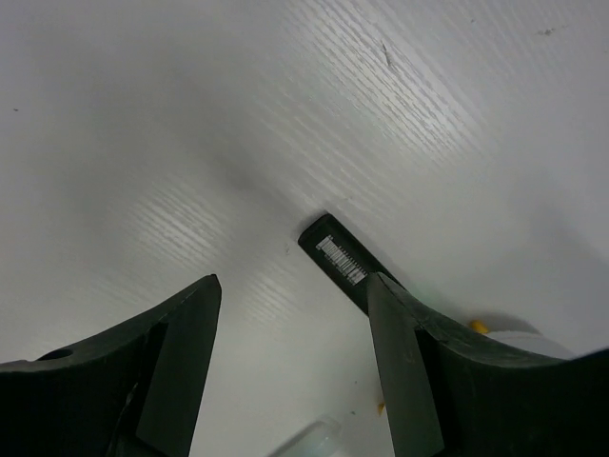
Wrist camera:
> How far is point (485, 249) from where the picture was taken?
222 millimetres.
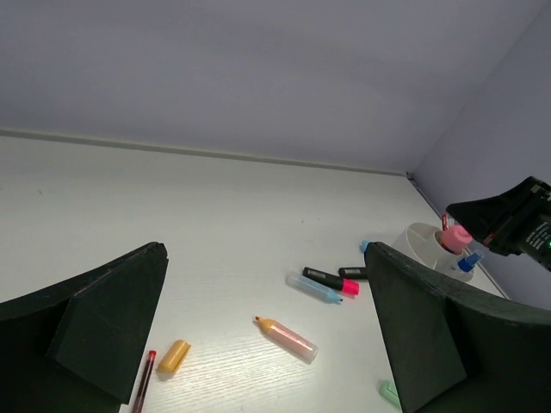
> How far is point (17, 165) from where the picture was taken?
545 millimetres.
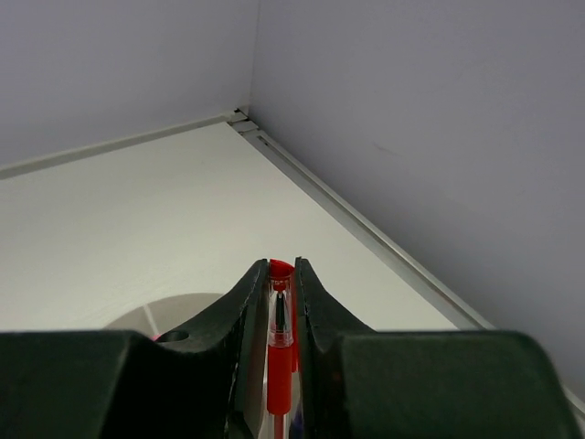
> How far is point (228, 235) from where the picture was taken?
381 millimetres.
